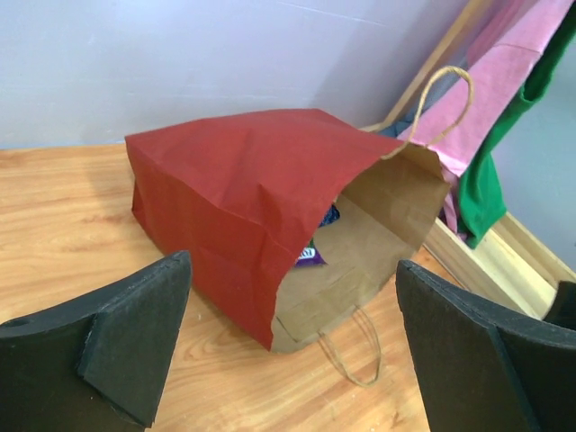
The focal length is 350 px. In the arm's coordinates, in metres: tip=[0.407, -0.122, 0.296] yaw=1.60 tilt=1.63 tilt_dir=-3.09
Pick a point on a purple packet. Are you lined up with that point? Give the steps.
Purple packet: at (310, 256)
Spot straight below the gripper: (193, 420)
Error right in the image: about 0.120 m
Error up in the image: about 0.224 m
Image right, in the arm's axes = (cos(yaw), sin(yaw)) = (cos(1.60), sin(1.60)) = (-0.029, 1.000)
Image up, in the arm's axes = (-sin(yaw), cos(yaw)) = (-1.000, -0.029)
Move = error right * image right + error up * image up = 0.120 * (-0.029, 1.000) + 0.224 * (-1.000, -0.029) = (-0.227, 0.114) m
Target = tip + move = (0.407, -0.122) + (-0.227, 0.114) = (0.180, -0.008) m
Length of the move = sqrt((-0.227)^2 + 0.114^2) = 0.254 m
Lined up (within 0.02 m)? 0.254 >= 0.02, so no
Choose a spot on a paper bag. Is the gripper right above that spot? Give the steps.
Paper bag: at (234, 189)
Spot straight below the gripper: (193, 420)
Error right in the image: about -0.021 m (measured in the arm's xy plane; from this camera angle, the point appears right of the landing spot)
Error up in the image: about 0.148 m
Image right, in the arm's axes = (cos(yaw), sin(yaw)) = (cos(1.60), sin(1.60)) = (-0.029, 1.000)
Image up, in the arm's axes = (-sin(yaw), cos(yaw)) = (-1.000, -0.029)
Move = error right * image right + error up * image up = -0.021 * (-0.029, 1.000) + 0.148 * (-1.000, -0.029) = (-0.147, -0.025) m
Target = tip + move = (0.407, -0.122) + (-0.147, -0.025) = (0.260, -0.147) m
Length of the move = sqrt((-0.147)^2 + (-0.025)^2) = 0.149 m
Lined up (within 0.02 m)? 0.149 >= 0.02, so no
